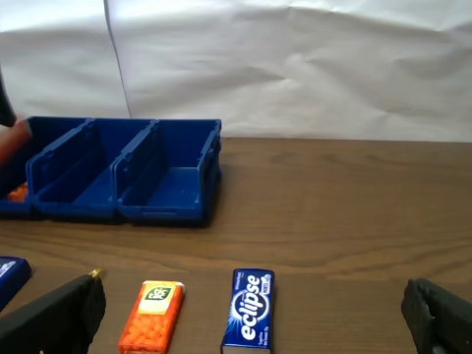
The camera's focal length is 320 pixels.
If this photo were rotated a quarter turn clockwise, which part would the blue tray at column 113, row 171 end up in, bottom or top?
top

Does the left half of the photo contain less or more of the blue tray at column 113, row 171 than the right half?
more

